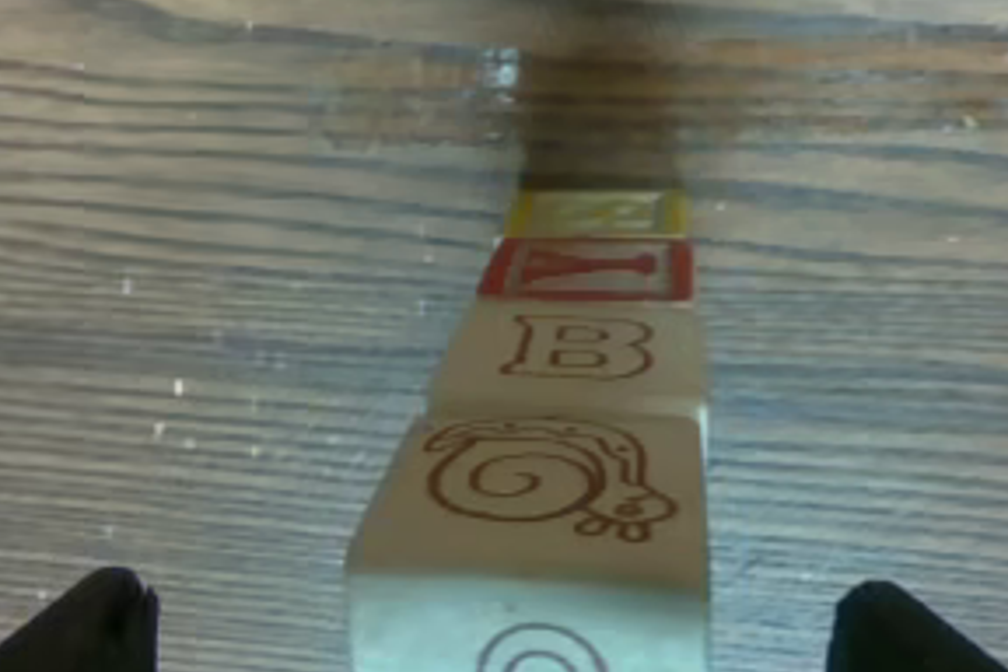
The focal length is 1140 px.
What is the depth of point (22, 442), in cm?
23.7
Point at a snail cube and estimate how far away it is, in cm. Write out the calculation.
Location: (526, 561)
Endpoints: (351, 628), (705, 628)
Apparent span = 705 − 351 = 354 px
True span ≈ 2.9 cm
Depth = focal length × true span / apparent span = 1140 × 2.9 / 354 = 9.3 cm
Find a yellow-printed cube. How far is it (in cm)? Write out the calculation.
Location: (558, 211)
Endpoints: (512, 213), (687, 213)
Apparent span = 687 − 512 = 175 px
True span ≈ 3.0 cm
Depth = focal length × true span / apparent span = 1140 × 3.0 / 175 = 19.5 cm
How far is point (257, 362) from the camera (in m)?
0.225
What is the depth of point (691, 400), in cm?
11.9
